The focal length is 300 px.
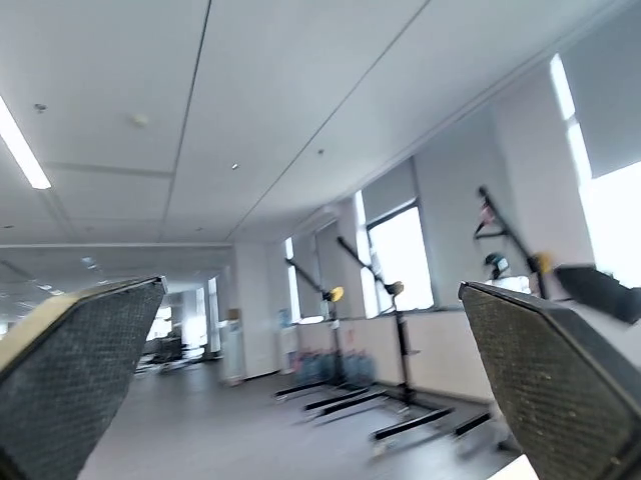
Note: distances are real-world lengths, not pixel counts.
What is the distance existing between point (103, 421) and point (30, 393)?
2.6 centimetres

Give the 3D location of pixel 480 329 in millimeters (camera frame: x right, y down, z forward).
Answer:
(45, 19, 86)

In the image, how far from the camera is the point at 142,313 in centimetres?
8.7

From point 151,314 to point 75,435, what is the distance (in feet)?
0.12

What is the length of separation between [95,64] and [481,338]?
2418mm

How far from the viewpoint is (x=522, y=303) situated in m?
0.07

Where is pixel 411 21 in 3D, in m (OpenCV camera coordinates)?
(0.530, -1.408, 1.777)

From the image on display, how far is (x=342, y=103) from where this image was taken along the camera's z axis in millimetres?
2360

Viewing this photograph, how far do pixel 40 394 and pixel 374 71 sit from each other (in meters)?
2.48

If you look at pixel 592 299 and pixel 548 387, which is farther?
pixel 592 299

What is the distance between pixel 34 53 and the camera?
5.193 feet

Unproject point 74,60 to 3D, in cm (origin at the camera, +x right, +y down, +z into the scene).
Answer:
(-137.2, -113.1, 167.9)

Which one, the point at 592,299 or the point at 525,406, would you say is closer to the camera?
the point at 525,406

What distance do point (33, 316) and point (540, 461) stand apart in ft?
0.34

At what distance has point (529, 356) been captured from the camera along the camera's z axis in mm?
65

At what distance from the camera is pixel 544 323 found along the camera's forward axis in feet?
0.20

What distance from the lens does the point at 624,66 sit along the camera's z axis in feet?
5.98

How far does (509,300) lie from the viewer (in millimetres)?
73

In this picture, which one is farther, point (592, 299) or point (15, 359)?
point (592, 299)

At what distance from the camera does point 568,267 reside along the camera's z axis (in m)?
0.19

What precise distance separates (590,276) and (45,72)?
8.382 ft
